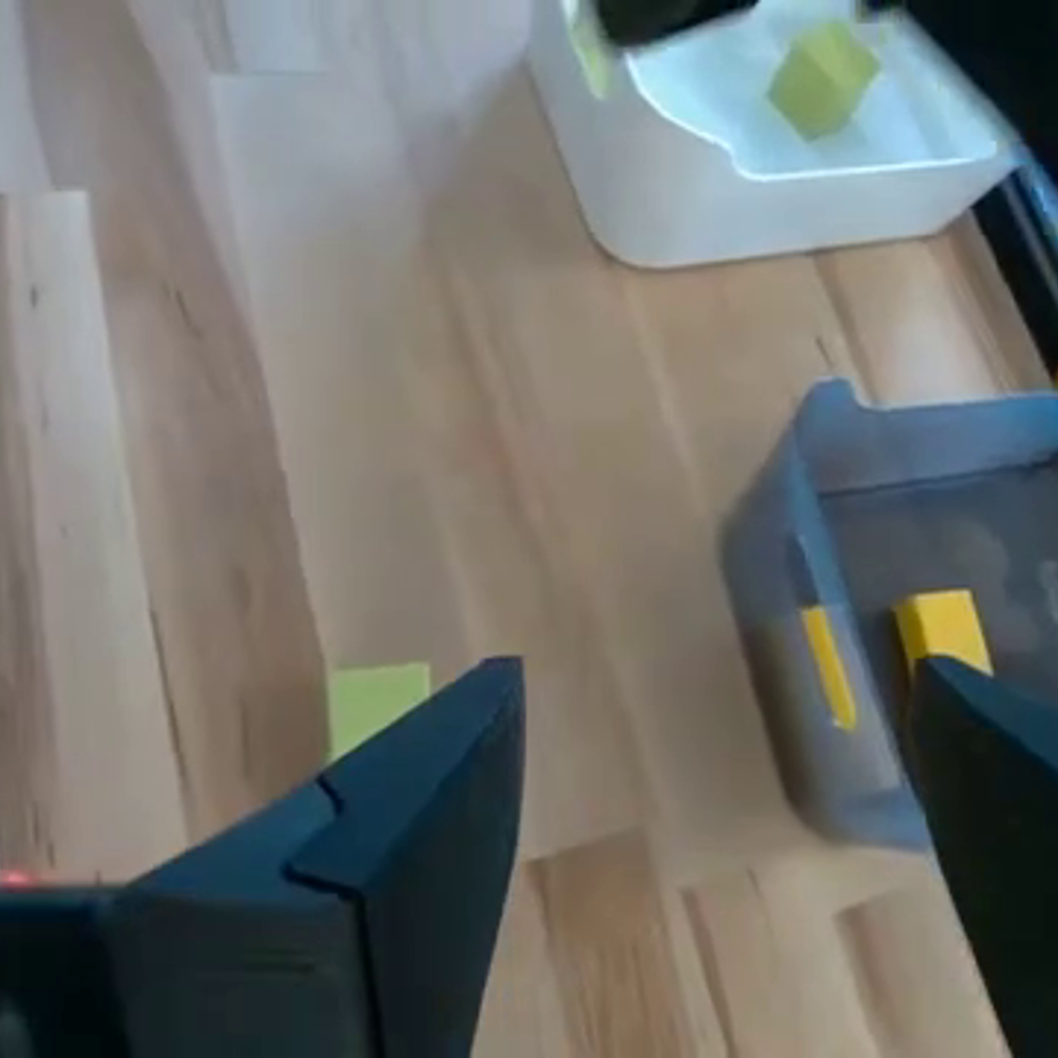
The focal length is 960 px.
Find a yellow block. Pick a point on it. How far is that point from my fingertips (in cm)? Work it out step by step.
Where the fingertips would meet: at (728, 693), depth ≈ 10.9 cm
Yellow block: at (936, 618), depth ≈ 33.8 cm
Forward = object depth - fingertip depth = 33.8 - 10.9 = 22.9 cm
Right of the fingertips ≈ 9.6 cm
Down from the fingertips ≈ 1.3 cm
Straight-line distance = sqrt(forward^2 + right^2 + down^2) = sqrt(22.9^2 + 9.6^2 + 1.3^2) = 24.9 cm
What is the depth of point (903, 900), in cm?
31.7
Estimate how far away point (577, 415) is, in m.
0.346
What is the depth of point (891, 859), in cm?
32.1
